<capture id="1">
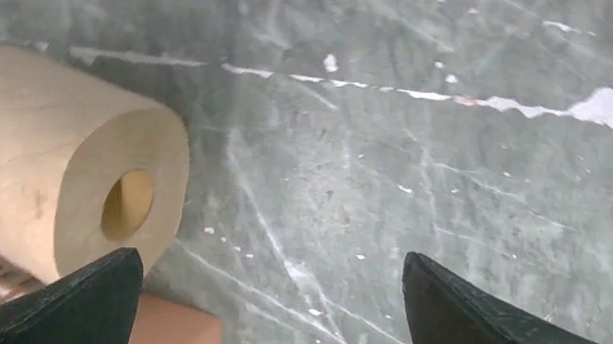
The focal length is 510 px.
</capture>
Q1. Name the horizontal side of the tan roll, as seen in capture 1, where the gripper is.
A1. right

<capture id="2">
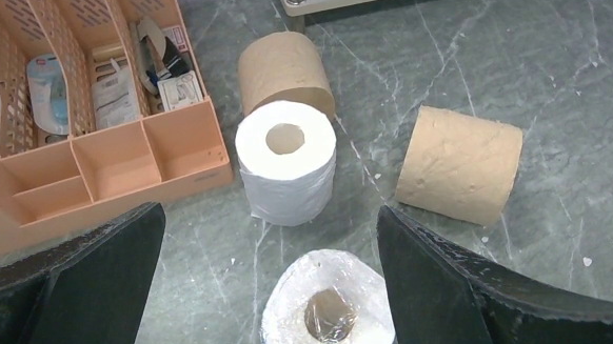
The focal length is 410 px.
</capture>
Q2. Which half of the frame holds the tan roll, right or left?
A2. right

